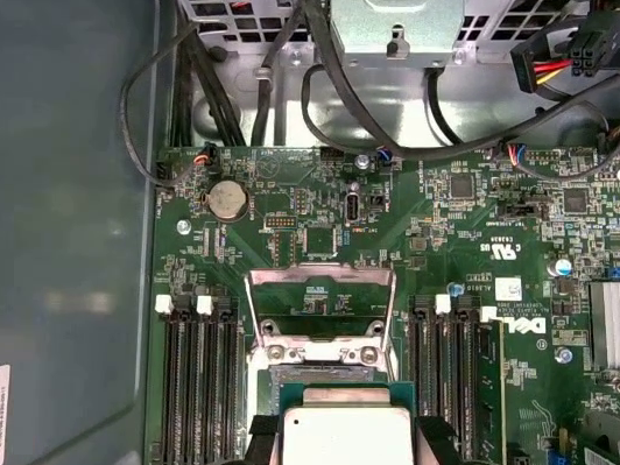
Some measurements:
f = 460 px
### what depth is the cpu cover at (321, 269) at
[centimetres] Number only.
22.6

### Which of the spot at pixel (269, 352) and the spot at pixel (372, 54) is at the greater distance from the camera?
spot at pixel (269, 352)

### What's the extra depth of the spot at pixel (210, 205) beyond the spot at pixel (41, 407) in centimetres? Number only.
8.6

